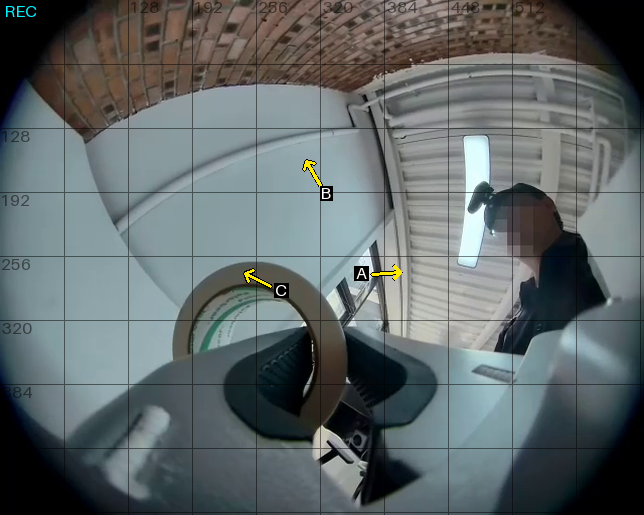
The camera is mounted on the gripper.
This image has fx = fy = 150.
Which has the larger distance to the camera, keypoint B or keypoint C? Keypoint B
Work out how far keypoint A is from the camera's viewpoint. 2.2 m
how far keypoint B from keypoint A 2.1 m
